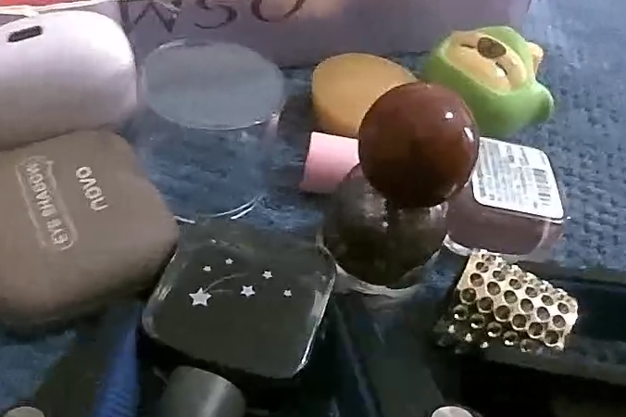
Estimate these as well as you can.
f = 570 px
Input: If this photo were rotated 180 degrees, which would then sit nearer the bottom edge, the taupe eyeshadow compact or the black star-printed bottle located at (240, 311)?
A: the taupe eyeshadow compact B: the black star-printed bottle
Output: A
Input: Of the two sideways gaps around the brown ball cap located at (411, 154), is the gap to the left border the smaller one?
A: yes B: no
Output: B
Input: For someone standing across from the camera and looking straight back at it, is the taupe eyeshadow compact to the left or right of the black star-printed bottle located at (240, 311)?
A: right B: left
Output: A
Input: If the brown ball cap located at (411, 154) is struck on the side facing toward the taupe eyeshadow compact, which way does it get knocked from the camera's view, left or right?
A: right B: left
Output: A
Input: Starting at the middle of the photo, does the path to the lilac earbud case located at (41, 80) head away from or towards the left border?
A: towards B: away from
Output: A
Input: After applying np.flipud to the image, which would appear higher, the black star-printed bottle located at (240, 311) or the taupe eyeshadow compact?
A: the black star-printed bottle B: the taupe eyeshadow compact
Output: A
